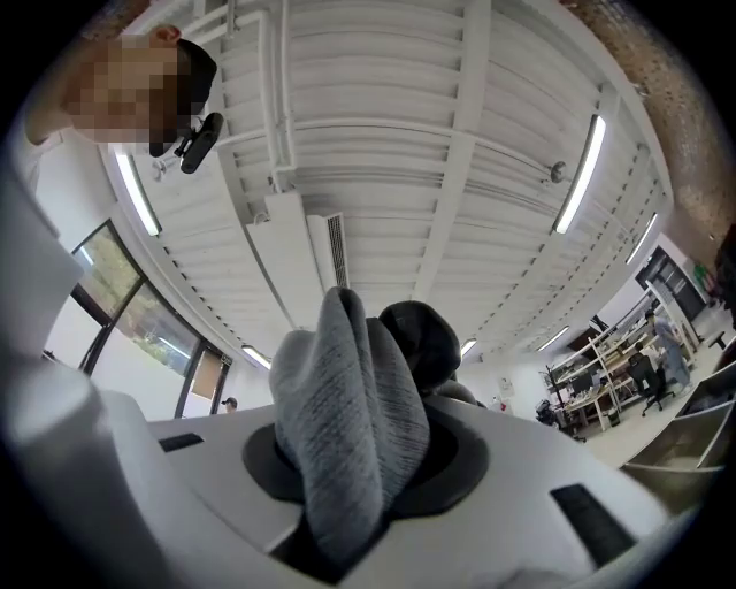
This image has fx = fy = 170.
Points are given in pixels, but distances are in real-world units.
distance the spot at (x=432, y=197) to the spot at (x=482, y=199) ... 0.53 m
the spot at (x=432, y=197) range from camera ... 1.40 m
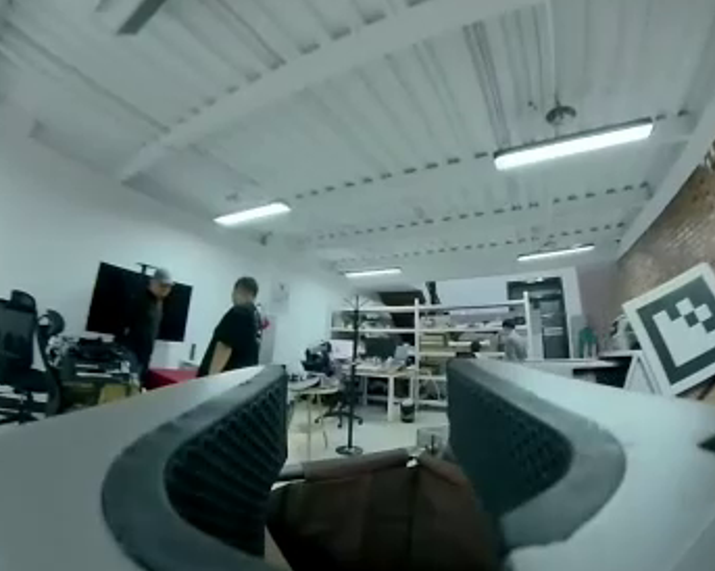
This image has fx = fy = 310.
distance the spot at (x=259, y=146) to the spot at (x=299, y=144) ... 0.42 m
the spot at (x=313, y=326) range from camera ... 6.07 m
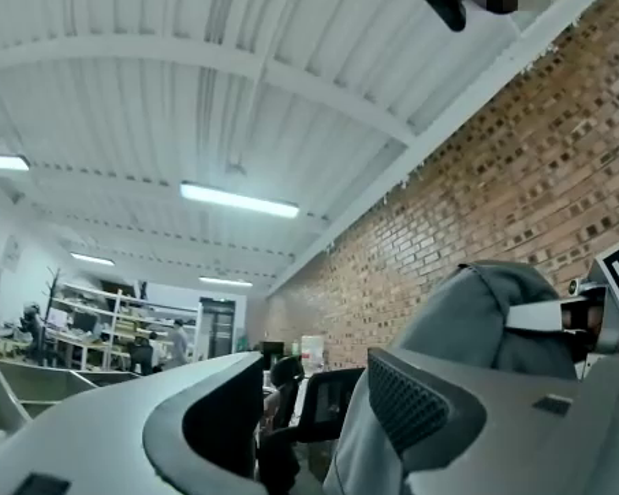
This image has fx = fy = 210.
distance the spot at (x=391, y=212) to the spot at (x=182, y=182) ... 1.91 m
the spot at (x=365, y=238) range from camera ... 2.03 m
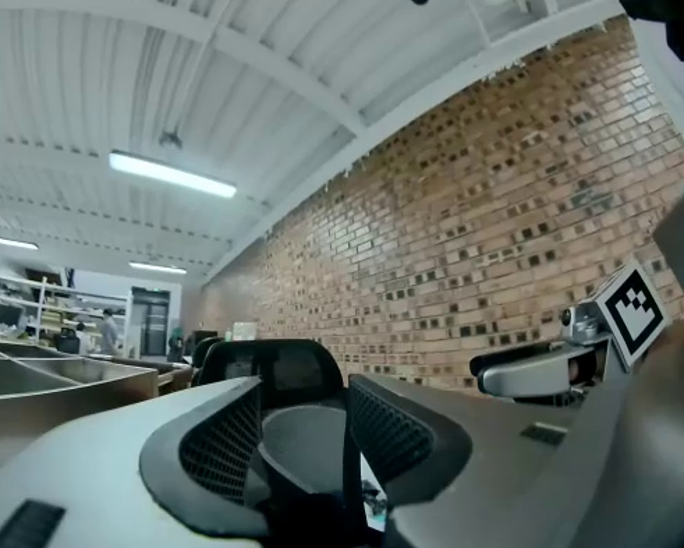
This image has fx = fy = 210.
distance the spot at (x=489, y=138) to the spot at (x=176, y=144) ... 2.06 m
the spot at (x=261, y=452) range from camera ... 0.72 m
